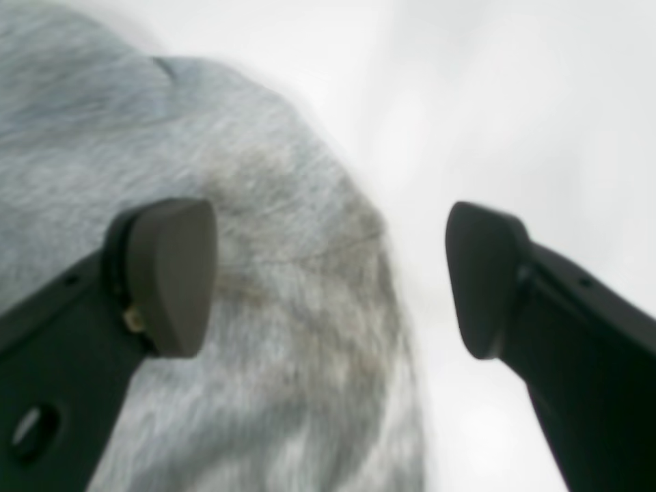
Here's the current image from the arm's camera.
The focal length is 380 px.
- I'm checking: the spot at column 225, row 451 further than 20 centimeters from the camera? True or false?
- false
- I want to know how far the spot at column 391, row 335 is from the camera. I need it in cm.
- about 15.4 centimeters
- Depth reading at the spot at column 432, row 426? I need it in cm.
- about 15.2 centimeters
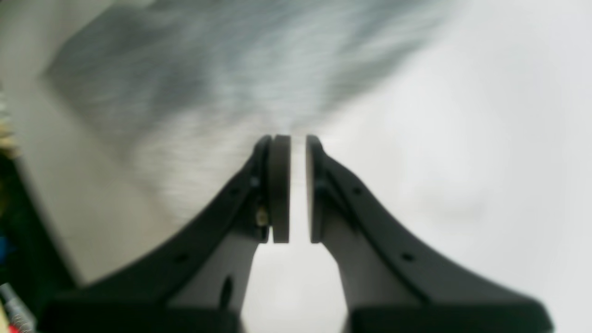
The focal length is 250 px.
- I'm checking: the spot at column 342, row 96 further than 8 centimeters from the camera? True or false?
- true
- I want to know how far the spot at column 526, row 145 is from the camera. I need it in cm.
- about 18.2 centimeters
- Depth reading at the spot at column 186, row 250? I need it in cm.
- about 6.0 centimeters
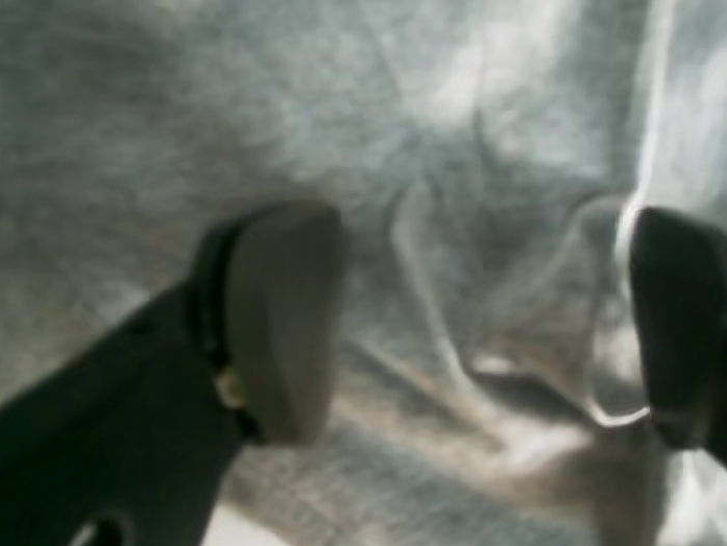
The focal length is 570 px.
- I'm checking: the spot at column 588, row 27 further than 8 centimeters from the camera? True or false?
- true
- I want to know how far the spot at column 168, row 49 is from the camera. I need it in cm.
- about 13.9 centimeters
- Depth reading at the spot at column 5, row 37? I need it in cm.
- about 14.8 centimeters
